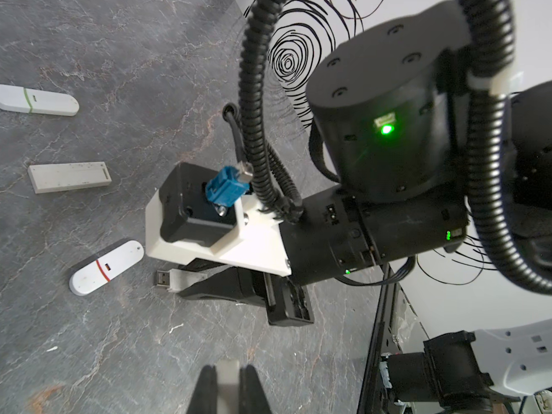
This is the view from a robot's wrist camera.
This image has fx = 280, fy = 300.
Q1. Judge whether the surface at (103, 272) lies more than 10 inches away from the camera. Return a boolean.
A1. False

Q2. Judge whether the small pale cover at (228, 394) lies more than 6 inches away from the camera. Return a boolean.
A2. False

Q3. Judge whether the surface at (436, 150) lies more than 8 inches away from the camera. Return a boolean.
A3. False

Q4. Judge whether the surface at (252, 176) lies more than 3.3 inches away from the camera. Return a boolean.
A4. True

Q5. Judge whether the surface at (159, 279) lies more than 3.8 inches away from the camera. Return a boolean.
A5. True

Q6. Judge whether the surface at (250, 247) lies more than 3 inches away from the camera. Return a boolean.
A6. True

